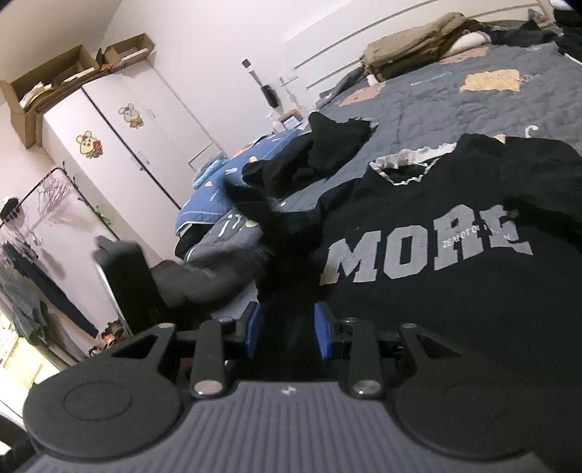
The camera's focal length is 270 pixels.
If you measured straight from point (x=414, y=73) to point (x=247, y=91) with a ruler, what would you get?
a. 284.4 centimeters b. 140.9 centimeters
b.
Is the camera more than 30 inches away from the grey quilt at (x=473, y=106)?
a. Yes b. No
b.
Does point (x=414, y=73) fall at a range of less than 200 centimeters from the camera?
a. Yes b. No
a.
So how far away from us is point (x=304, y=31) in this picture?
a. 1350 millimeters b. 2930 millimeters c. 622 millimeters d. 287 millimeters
a.
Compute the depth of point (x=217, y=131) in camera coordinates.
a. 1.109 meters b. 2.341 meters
b.
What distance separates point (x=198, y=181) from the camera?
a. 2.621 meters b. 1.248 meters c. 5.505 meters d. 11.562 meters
b.
